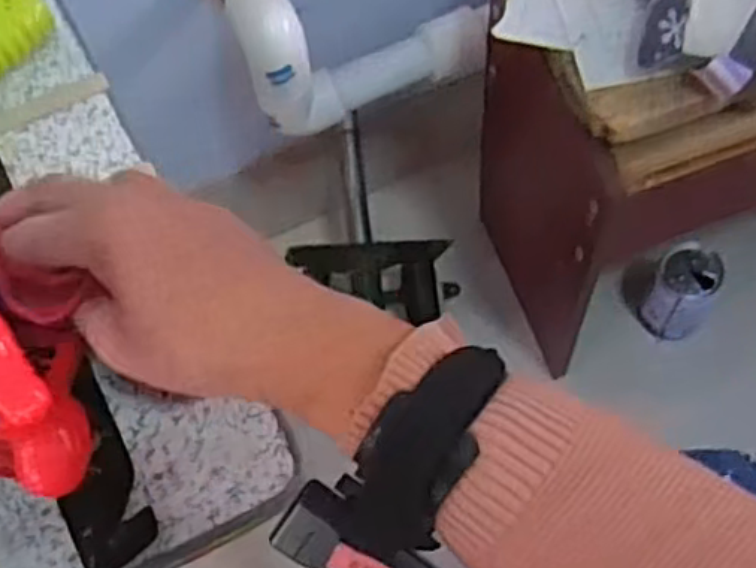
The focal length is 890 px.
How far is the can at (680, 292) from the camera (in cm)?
84.8
